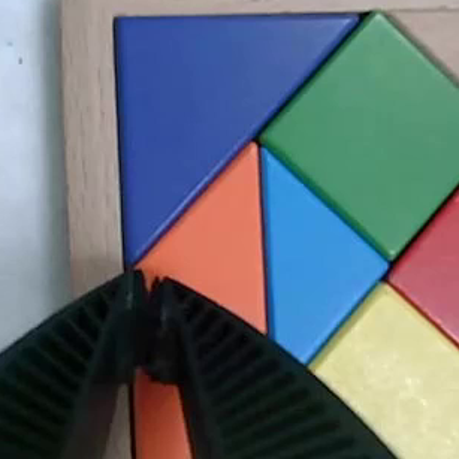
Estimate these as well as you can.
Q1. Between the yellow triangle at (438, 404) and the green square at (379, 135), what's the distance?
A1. 2.1 in

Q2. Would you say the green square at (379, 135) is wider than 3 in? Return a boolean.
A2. false

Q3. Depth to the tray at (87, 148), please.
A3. 5.0 in

